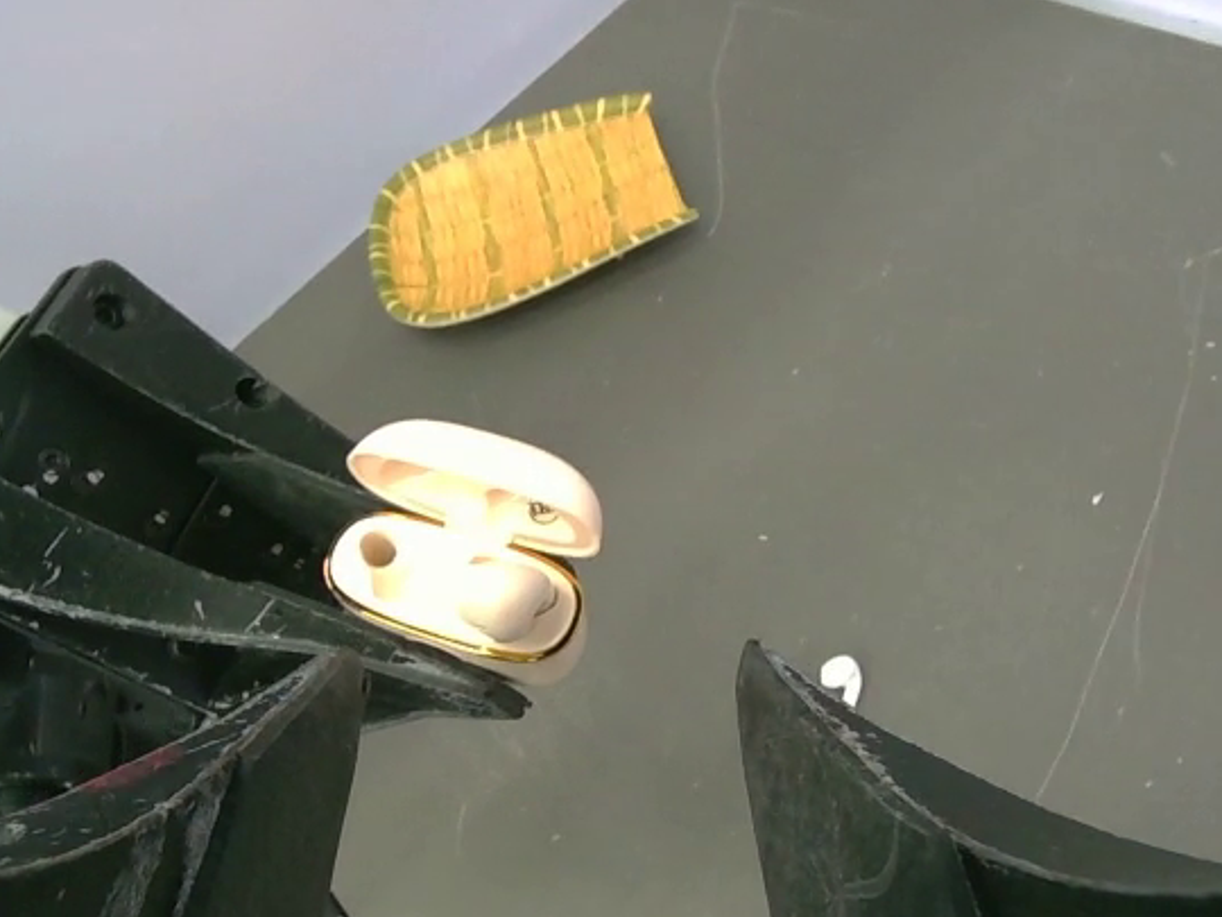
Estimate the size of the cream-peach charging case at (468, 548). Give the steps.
Physical size ≈ 4.6 cm
Edge pixels: (355, 523), (571, 571)
Size in the image = √((571 - 355)² + (571 - 523)²) = 221 px
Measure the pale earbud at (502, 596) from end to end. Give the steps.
Physical size ≈ 1.6 cm
Edge pixels: (465, 571), (534, 617)
Size in the image = √((534 - 465)² + (617 - 571)²) = 83 px
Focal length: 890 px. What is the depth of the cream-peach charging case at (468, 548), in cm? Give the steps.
Depth = focal length × physical size / size in the image = 890 × 4.6 / 221 = 18.5 cm
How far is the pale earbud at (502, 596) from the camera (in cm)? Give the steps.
Depth = focal length × physical size / size in the image = 890 × 1.6 / 83 = 17.2 cm
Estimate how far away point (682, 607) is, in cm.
46.3
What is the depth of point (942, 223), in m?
0.526
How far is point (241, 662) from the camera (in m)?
0.208
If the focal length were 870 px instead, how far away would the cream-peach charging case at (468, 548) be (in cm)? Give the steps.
Depth = focal length × physical size / size in the image = 870 × 4.6 / 221 = 18.1 cm
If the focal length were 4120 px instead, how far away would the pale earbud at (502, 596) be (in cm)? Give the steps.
Depth = focal length × physical size / size in the image = 4120 × 1.6 / 83 = 79.4 cm
